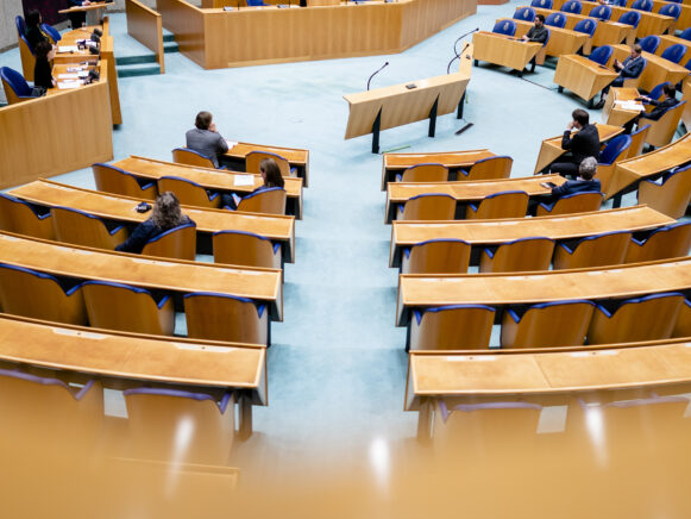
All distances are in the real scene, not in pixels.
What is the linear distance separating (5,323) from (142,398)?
1.26 m

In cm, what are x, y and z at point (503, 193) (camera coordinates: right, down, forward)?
(149, -62, 658)

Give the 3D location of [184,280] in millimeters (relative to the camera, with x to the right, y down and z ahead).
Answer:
(-1117, 148, 4908)

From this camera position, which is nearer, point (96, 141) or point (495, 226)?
point (495, 226)

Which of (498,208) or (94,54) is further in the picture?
(94,54)

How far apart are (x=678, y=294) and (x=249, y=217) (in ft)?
11.3

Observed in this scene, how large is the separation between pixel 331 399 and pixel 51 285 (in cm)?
197

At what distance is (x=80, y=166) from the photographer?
28.1 ft

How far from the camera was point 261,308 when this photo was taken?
4716 mm

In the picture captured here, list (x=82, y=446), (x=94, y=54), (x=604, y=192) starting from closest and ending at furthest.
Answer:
(x=82, y=446) → (x=604, y=192) → (x=94, y=54)

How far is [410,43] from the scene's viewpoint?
48.7ft

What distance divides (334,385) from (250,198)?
7.57 feet

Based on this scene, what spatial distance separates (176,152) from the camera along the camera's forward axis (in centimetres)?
747

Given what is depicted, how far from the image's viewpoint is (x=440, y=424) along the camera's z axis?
3833 millimetres

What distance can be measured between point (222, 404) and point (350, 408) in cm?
119

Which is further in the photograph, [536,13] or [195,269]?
[536,13]

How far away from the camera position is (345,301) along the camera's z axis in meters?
5.83

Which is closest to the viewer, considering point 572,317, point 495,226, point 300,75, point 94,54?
point 572,317

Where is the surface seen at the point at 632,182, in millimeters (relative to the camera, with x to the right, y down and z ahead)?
(2982, -794, 7248)

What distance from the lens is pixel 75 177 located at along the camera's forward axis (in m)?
8.28

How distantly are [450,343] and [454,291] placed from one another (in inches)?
17.1

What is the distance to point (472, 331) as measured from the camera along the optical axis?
458 cm

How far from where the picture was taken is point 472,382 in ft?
12.4
